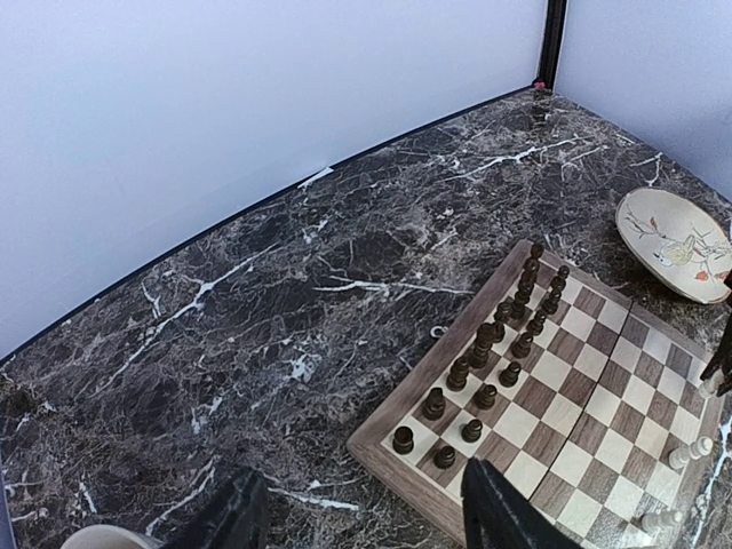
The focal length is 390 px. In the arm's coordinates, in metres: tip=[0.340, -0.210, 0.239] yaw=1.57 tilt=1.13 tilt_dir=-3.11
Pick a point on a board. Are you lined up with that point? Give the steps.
Board: at (603, 400)
Where the gripper would land if it went straight down: (384, 531)
Gap right in the image ~ 0.196 m
Gap up in the image ~ 0.082 m
Image right, in the arm's axes = (cos(yaw), sin(yaw)) = (cos(1.57), sin(1.57)) = (0.001, 1.000)
Image up, in the arm's axes = (-sin(yaw), cos(yaw)) = (-1.000, 0.001)
Move = gap right * image right + gap up * image up = 0.196 * (0.001, 1.000) + 0.082 * (-1.000, 0.001) = (-0.082, 0.196) m
Target = tip + move = (0.340, -0.210) + (-0.082, 0.196) = (0.258, -0.014) m
Distance to move = sqrt((-0.082)**2 + 0.196**2) = 0.212 m
Lined up (within 0.02 m)? 0.212 >= 0.02, so no
